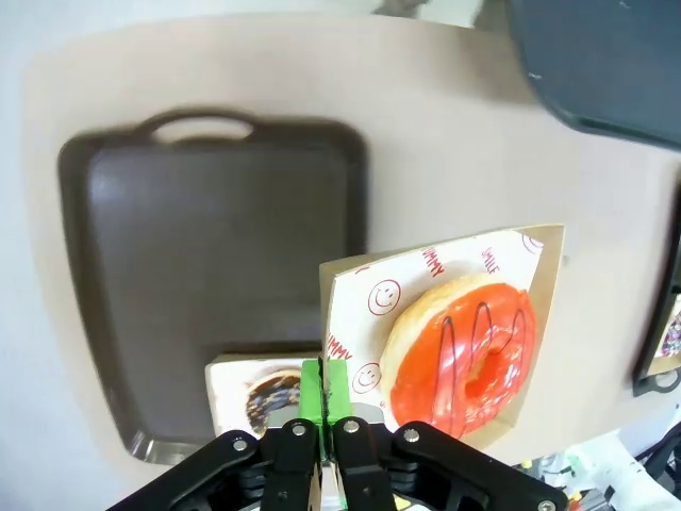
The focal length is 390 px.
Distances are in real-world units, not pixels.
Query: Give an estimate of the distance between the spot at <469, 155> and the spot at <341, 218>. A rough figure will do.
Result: 6 inches.
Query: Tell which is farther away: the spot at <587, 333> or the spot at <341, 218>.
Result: The spot at <587, 333>.
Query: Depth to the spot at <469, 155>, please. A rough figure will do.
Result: 14 inches.
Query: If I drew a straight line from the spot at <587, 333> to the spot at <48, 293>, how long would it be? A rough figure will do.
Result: 27 inches.
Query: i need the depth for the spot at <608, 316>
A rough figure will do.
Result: 18 inches.
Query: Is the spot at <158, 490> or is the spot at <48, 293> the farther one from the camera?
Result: The spot at <48, 293>.
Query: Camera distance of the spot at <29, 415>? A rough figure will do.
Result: 15 inches.
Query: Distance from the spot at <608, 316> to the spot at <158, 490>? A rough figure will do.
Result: 23 inches.
